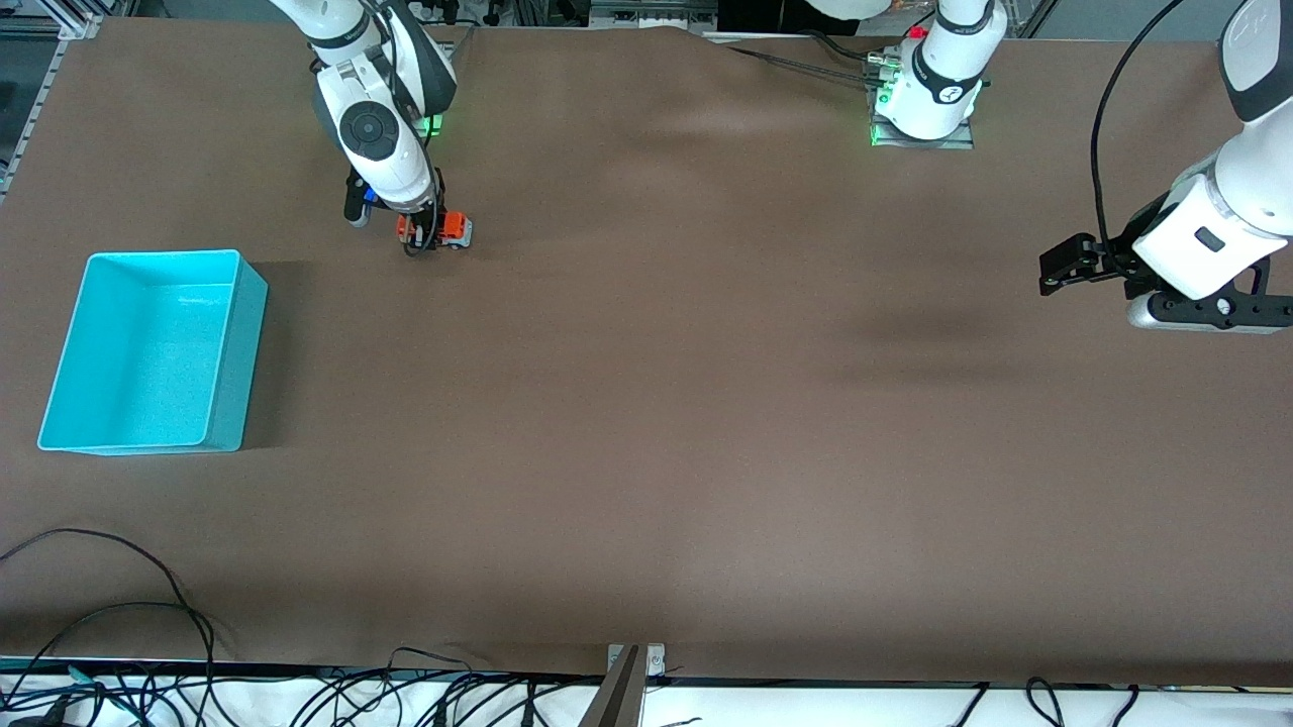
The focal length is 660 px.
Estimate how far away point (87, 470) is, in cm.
105.3
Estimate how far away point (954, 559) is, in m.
1.001
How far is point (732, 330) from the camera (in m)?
1.122
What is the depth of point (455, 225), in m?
1.137
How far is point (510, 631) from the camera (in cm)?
96.9
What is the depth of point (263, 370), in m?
1.103
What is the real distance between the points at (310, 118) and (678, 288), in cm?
78.0
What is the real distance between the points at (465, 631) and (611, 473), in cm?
31.5
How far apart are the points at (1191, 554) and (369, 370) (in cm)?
133.4
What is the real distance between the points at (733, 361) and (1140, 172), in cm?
85.7
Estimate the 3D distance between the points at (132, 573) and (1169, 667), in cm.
155.0
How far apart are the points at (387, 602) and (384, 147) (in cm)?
64.8
